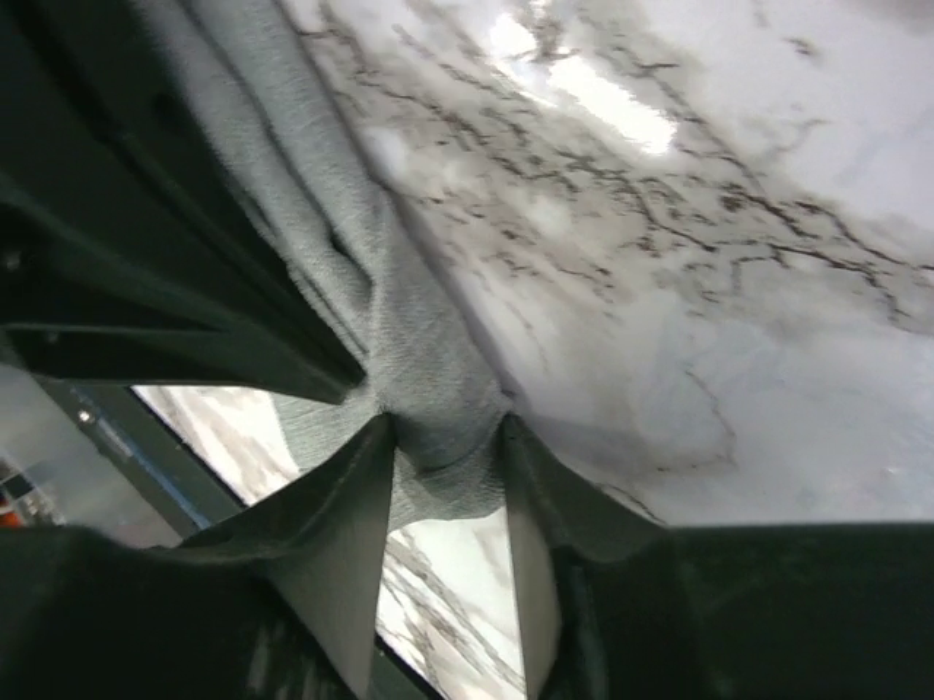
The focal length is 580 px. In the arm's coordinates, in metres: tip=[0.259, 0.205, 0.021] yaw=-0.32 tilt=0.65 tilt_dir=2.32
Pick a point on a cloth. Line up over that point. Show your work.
Cloth: at (254, 91)
Where the gripper would land: (447, 428)
Offset right in the image ~ -0.050 m
Offset up in the image ~ 0.077 m
Image right, in the arm's axes = (cos(yaw), sin(yaw)) = (cos(-0.32), sin(-0.32)) = (0.949, -0.315)
Image up, in the arm's axes = (-sin(yaw), cos(yaw)) = (0.315, 0.949)
Move = offset right * image right + offset up * image up = -0.050 * (0.949, -0.315) + 0.077 * (0.315, 0.949) = (-0.023, 0.089) m
Target = tip + move = (0.259, 0.205) + (-0.023, 0.089) = (0.236, 0.294) m
Length of the move = sqrt((-0.023)**2 + 0.089**2) = 0.092 m
Lined up already (within 0.02 m)? 0.092 >= 0.02, so no
